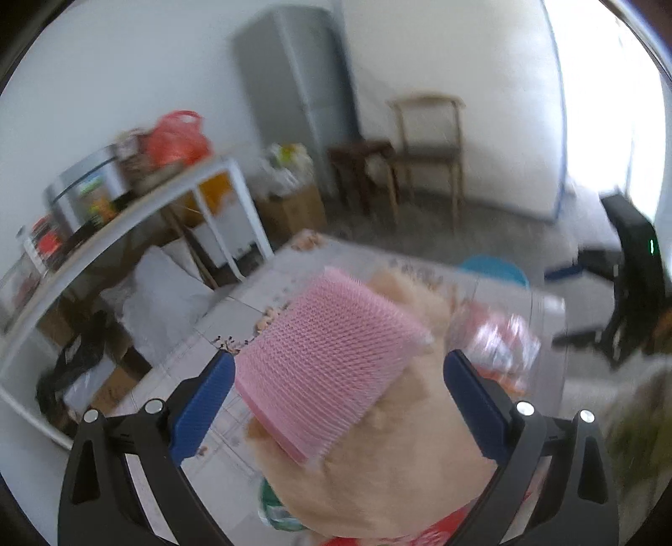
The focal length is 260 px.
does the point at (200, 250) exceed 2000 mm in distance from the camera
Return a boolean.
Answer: false
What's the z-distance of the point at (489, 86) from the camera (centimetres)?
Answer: Depth: 94.7 cm.
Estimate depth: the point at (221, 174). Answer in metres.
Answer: 1.506 m or so.
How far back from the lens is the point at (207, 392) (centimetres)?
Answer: Somewhere near 7.9 cm.
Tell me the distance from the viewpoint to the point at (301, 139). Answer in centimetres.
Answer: About 167.7 cm from the camera.
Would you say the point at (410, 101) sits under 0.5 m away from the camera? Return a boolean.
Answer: false
